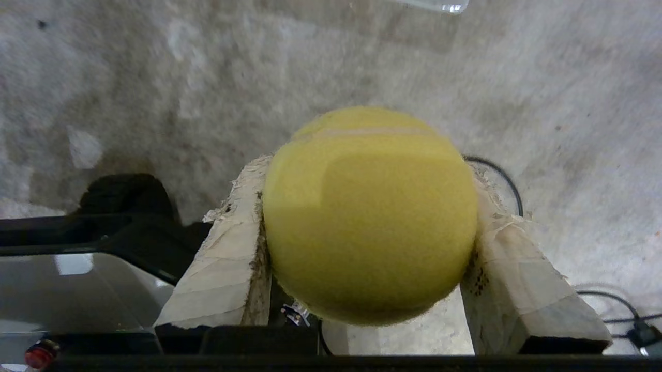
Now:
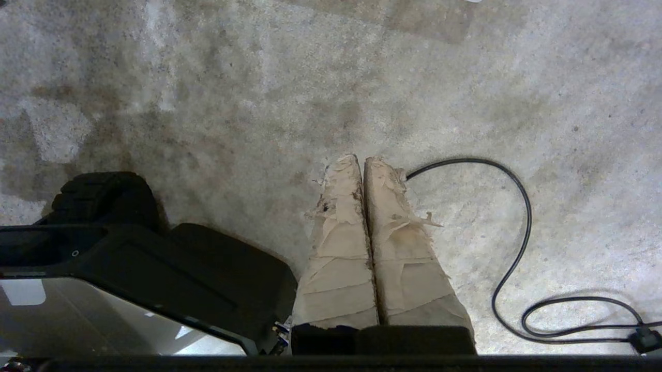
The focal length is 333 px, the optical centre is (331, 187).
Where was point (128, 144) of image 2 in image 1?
[147, 149]
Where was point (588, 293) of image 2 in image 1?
[584, 288]
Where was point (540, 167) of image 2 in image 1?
[528, 164]
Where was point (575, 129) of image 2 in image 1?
[557, 128]
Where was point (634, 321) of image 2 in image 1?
[631, 316]
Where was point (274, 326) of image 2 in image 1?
[282, 308]
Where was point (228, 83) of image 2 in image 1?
[240, 92]
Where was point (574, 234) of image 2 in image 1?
[565, 229]
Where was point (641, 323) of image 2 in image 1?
[637, 317]
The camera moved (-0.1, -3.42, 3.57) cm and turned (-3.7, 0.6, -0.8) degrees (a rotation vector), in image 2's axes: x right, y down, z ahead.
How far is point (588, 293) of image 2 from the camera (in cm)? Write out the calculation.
In image 1: (584, 288)
Lens distortion: small
With the camera's turn undone = (584, 288) rotated by (3.7, -0.6, 0.8) degrees = (573, 268)
Shift in y = 268 − 293 = -25 px
Pixels from centre = 268 − 187 = 81 px
Depth = (focal length × move down − pixels from centre × move ahead) ÷ shift = (333 × (-3.42) − 81 × 3.57) ÷ (-25) = (-1138.86 − 289.17) ÷ (-25) = -1428.03 ÷ (-25) = 57.1 cm
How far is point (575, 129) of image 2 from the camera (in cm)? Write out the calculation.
In image 1: (557, 128)
Lens distortion: small
With the camera's turn undone = (557, 128) rotated by (3.7, -0.6, 0.8) degrees = (556, 109)
Shift in y = 109 − 129 = -20 px
Pixels from centre = 109 − 187 = -78 px
Depth = (focal length × move down − pixels from centre × move ahead) ÷ shift = (333 × (-3.42) − (-78) × 3.57) ÷ (-20) = (-1138.86 − (-278.46)) ÷ (-20) = -860.4 ÷ (-20) = 43.0 cm
